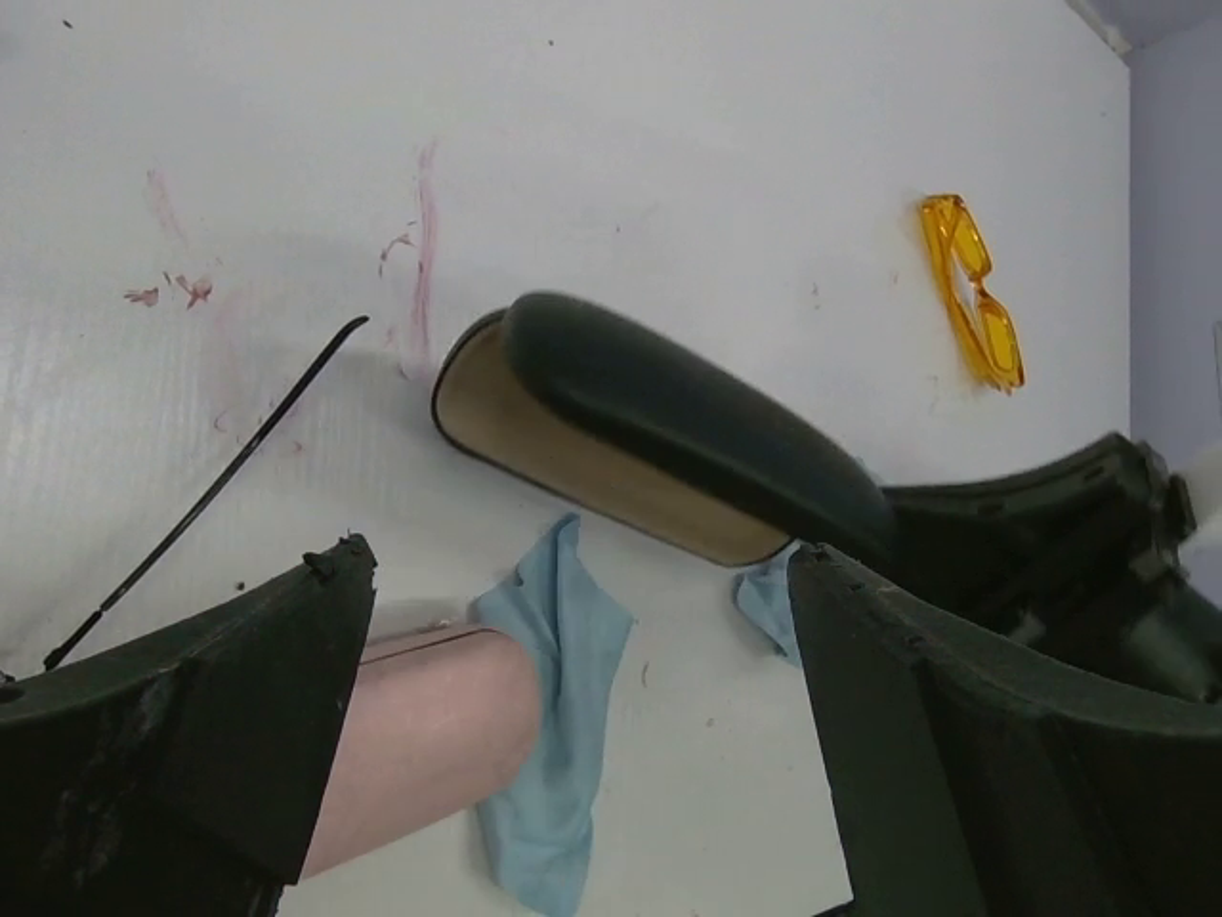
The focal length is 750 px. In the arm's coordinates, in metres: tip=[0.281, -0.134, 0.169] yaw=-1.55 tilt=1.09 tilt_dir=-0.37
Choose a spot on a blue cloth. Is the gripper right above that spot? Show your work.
Blue cloth: at (548, 606)
Spot straight below the gripper: (346, 547)
Offset right in the picture ~ 0.083 m
Offset up in the picture ~ -0.026 m
Picture right, in the arm's axes = (cos(yaw), sin(yaw)) = (cos(-1.55), sin(-1.55)) = (0.021, -1.000)
Picture up, in the arm's axes = (-sin(yaw), cos(yaw)) = (1.000, 0.021)
Move = offset right * picture right + offset up * picture up = 0.083 * (0.021, -1.000) + (-0.026) * (1.000, 0.021) = (-0.024, -0.084) m
Goal = tip + move = (0.281, -0.134) + (-0.024, -0.084) = (0.257, -0.218) m
Distance to move = sqrt((-0.024)**2 + (-0.084)**2) = 0.087 m
Lined up (within 0.02 m)? 0.087 >= 0.02, so no
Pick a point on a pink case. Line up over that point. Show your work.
Pink case: at (443, 711)
Spot straight below the gripper: (346, 547)
Offset right in the picture ~ 0.023 m
Offset up in the picture ~ -0.055 m
Picture right, in the arm's axes = (cos(yaw), sin(yaw)) = (cos(-1.55), sin(-1.55)) = (0.021, -1.000)
Picture up, in the arm's axes = (-sin(yaw), cos(yaw)) = (1.000, 0.021)
Move = offset right * picture right + offset up * picture up = 0.023 * (0.021, -1.000) + (-0.055) * (1.000, 0.021) = (-0.055, -0.024) m
Goal = tip + move = (0.281, -0.134) + (-0.055, -0.024) = (0.226, -0.158) m
Distance to move = sqrt((-0.055)**2 + (-0.024)**2) = 0.060 m
Lined up to begin with (within 0.02 m)? 0.060 >= 0.02, so no
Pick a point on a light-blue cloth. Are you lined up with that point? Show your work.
Light-blue cloth: at (760, 591)
Spot straight below the gripper: (346, 547)
Offset right in the picture ~ 0.218 m
Offset up in the picture ~ -0.027 m
Picture right, in the arm's axes = (cos(yaw), sin(yaw)) = (cos(-1.55), sin(-1.55)) = (0.021, -1.000)
Picture up, in the arm's axes = (-sin(yaw), cos(yaw)) = (1.000, 0.021)
Move = offset right * picture right + offset up * picture up = 0.218 * (0.021, -1.000) + (-0.027) * (1.000, 0.021) = (-0.022, -0.219) m
Goal = tip + move = (0.281, -0.134) + (-0.022, -0.219) = (0.259, -0.353) m
Distance to move = sqrt((-0.022)**2 + (-0.219)**2) = 0.220 m
Lined up (within 0.02 m)? 0.220 >= 0.02, so no
